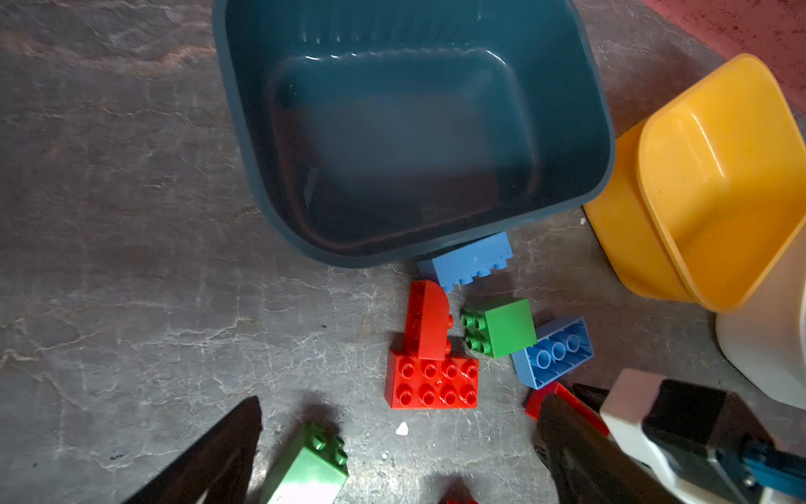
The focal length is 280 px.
If the green lego at (499, 324) slid a bit rightward in the camera's view, would the room between it and the gripper become smaller or larger? larger
After a horizontal flip of this photo, the gripper would be on which side of the blue brick at (544, 361): left or right? right
